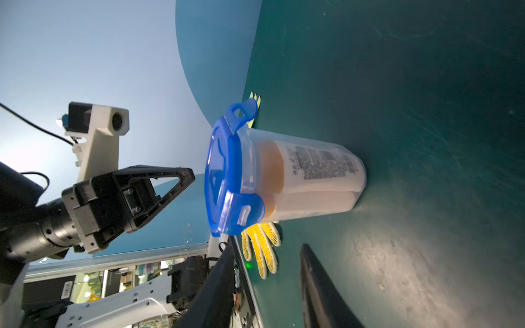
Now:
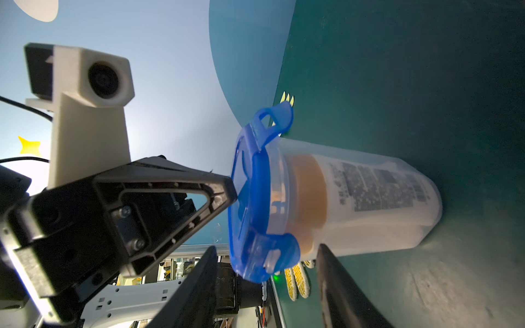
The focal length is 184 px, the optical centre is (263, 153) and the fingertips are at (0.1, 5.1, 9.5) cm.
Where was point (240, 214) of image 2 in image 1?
[216, 186]
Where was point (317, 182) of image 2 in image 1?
[277, 159]
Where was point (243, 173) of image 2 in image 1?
[219, 154]
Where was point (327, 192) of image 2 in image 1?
[284, 165]
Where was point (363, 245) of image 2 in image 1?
[311, 206]
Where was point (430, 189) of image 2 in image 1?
[358, 164]
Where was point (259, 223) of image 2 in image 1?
[234, 187]
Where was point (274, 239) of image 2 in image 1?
[245, 196]
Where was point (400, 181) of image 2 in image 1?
[337, 159]
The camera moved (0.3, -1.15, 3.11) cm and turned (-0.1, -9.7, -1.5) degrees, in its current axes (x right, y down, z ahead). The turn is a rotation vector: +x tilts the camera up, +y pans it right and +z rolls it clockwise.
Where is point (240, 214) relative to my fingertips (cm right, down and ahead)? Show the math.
Same point in image 1: (216, 186)
Lens distortion: small
Without the rotation = (216, 186) rotated by (0.1, 9.7, 1.5) degrees = (247, 184)
Disparity in y = 184 - 214 = -30 px
Pixels from centre = 184 - 153 = 31 px
Depth = (focal length × move down - pixels from centre × move ahead) / disparity = (184 × (-1.15) - 31 × 3.11) / (-30) = (-211.6 - 96.41) / (-30) = -308.01 / (-30) = 10.3 cm
Right of the camera ≈ -1.3 cm
Down from the camera ≈ 3.2 cm
From the fingertips = (right, down, depth) - fingertips = (-1.3, 3.2, 10.3) - (0.1, 5.1, 9.5) = (-1.4, -1.9, 0.8) cm
Between the fingers? no
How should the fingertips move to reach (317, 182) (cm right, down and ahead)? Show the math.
Same point in image 1: (277, 159)
Lens distortion: small
Without the rotation = (277, 159) rotated by (0.1, 9.7, 1.5) degrees = (309, 160)
Disparity in y = 160 - 182 = -22 px
Pixels from centre = 160 - 153 = 7 px
Depth = (focal length × move down - pixels from centre × move ahead) / disparity = (184 × (-1.15) - 7 × 3.11) / (-22) = (-211.6 - 21.77) / (-22) = -233.37 / (-22) = 10.6 cm
Right of the camera = (x - centre x) × depth / focal length = (317 - 263) × 10.6 / 184 = 3.1 cm
Down from the camera = (y - centre y) × depth / focal length = (182 - 153) × 10.6 / 184 = 1.7 cm
From the fingertips = (right, down, depth) - fingertips = (3.1, 1.7, 10.6) - (0.1, 5.1, 9.5) = (3.0, -3.4, 1.1) cm
Between the fingers? no
